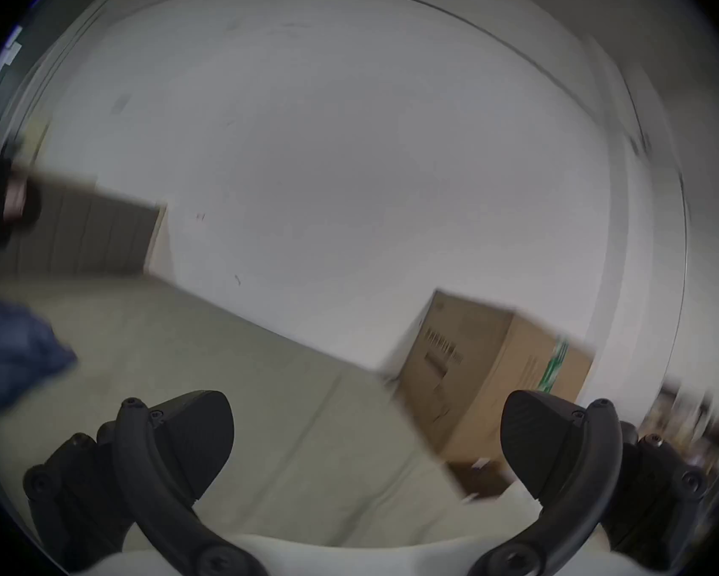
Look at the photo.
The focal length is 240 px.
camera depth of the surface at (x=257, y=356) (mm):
785
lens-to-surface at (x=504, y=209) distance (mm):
1120
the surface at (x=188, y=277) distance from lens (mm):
1046
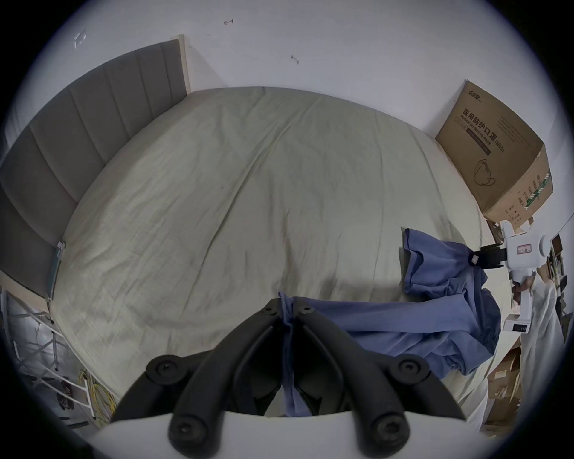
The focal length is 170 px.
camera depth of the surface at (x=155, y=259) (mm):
209
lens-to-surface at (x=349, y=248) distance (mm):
252
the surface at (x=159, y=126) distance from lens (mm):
423
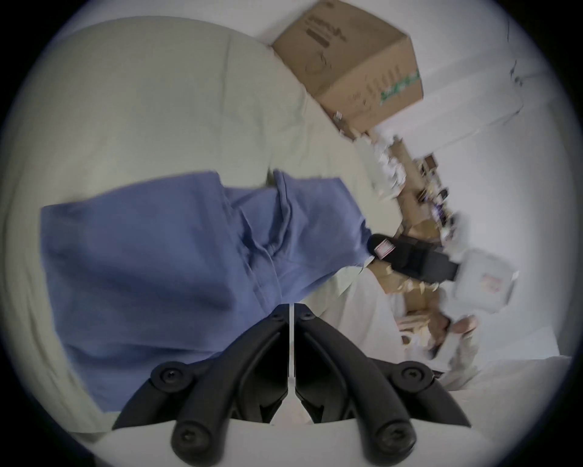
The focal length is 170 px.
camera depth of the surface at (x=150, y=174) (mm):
120
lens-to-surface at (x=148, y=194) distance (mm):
112
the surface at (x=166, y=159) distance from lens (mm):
134
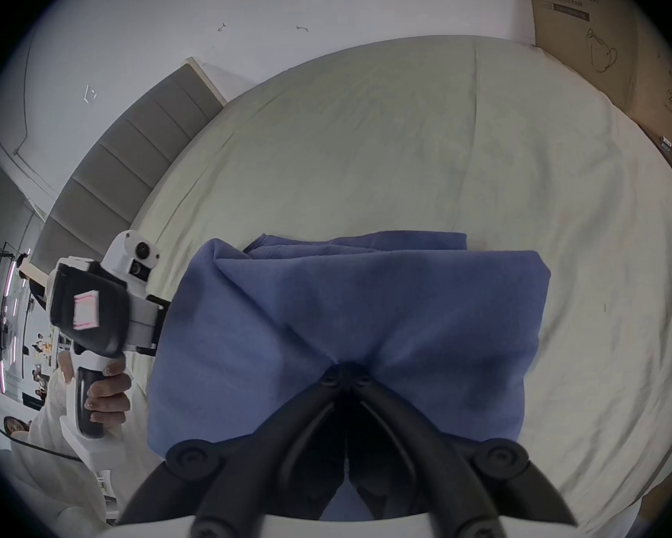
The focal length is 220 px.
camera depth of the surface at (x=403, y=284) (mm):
114
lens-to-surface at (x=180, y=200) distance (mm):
374
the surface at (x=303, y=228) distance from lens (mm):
189
